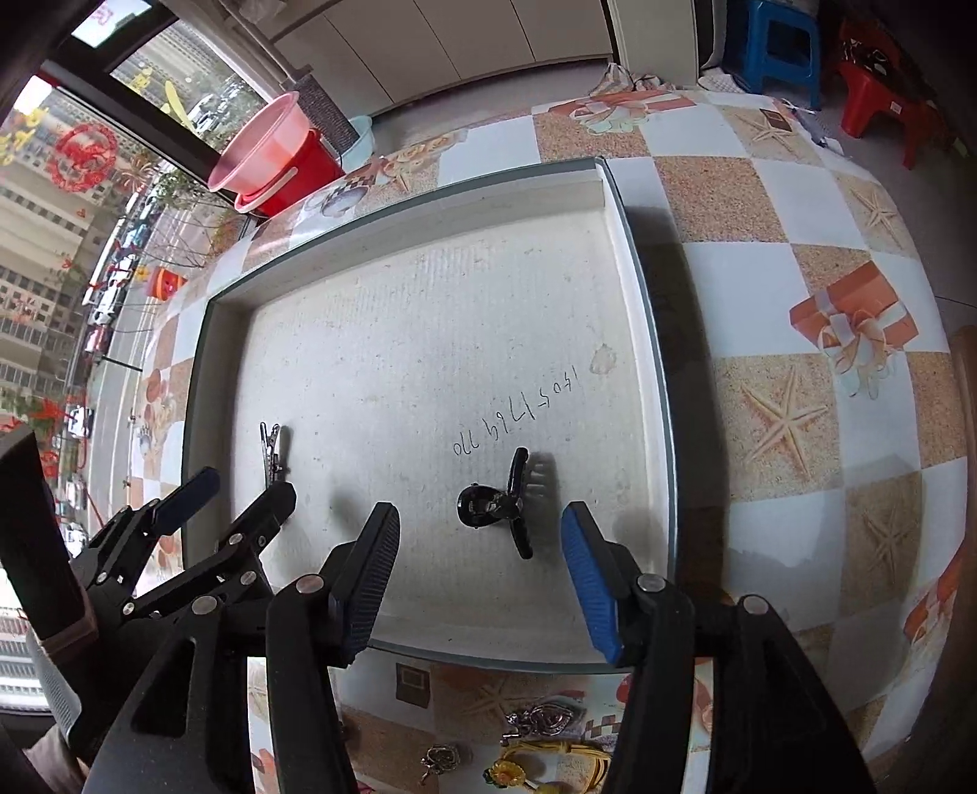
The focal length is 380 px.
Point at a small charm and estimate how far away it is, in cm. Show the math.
Pixel: (483, 506)
Edges: (457, 506), (522, 503)
Apparent size = sqrt((522 - 457)**2 + (506 - 503)**2) = 65 px
True size ~ 2.5 cm
Distance from the camera = focal length * true size / apparent size = 380 * 2.5 / 65 = 14.6 cm
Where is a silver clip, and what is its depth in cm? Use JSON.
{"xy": [273, 467], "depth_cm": 20.1}
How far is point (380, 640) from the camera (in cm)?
13.3
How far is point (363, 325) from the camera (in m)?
0.202
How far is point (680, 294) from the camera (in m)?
0.148
